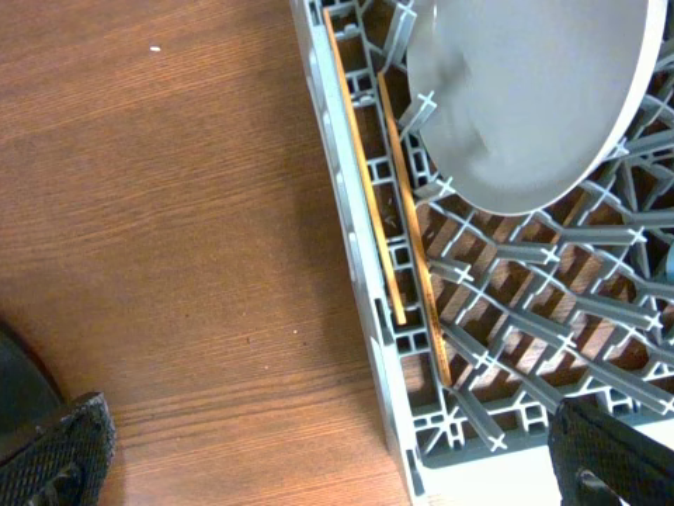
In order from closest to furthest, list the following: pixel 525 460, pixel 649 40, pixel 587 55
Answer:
pixel 649 40 < pixel 587 55 < pixel 525 460

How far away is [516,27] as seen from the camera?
247 millimetres

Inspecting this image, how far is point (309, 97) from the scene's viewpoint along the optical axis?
1.213ft

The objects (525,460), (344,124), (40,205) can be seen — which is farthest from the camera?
(40,205)

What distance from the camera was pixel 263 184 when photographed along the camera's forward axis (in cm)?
37.2

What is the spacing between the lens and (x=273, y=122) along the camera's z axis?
0.37m

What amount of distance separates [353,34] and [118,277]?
27.2 cm

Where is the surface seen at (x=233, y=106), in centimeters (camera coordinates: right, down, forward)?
(-8.5, -12.0, 37.0)

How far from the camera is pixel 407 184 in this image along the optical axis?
0.35 meters

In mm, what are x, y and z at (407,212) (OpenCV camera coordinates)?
(54, -31, 351)

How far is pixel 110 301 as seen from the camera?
375mm

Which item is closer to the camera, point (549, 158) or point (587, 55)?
point (587, 55)

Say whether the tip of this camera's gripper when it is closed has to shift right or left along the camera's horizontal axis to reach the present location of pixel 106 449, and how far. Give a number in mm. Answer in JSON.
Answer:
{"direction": "left", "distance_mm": 45}

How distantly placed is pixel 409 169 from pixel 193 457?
0.30 meters

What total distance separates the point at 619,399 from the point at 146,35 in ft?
1.57

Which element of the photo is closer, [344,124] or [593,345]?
[344,124]

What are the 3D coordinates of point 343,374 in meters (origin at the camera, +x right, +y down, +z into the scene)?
(0.005, 0.100, 0.376)

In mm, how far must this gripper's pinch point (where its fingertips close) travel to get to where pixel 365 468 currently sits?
320

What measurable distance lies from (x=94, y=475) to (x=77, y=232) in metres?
0.34

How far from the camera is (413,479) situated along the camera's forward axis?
27.8 cm

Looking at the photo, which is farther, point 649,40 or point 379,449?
point 379,449

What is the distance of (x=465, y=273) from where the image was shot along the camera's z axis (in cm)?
33.9

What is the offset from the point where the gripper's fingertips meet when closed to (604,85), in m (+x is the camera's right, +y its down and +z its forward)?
(0.117, -0.106, 0.102)

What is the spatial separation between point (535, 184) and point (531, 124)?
3.3 centimetres

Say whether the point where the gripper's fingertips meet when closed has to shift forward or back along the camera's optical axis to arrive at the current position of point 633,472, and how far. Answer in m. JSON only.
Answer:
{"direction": "back", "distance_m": 0.024}

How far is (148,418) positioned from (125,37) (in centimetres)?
31.7

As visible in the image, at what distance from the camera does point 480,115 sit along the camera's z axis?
0.29 metres
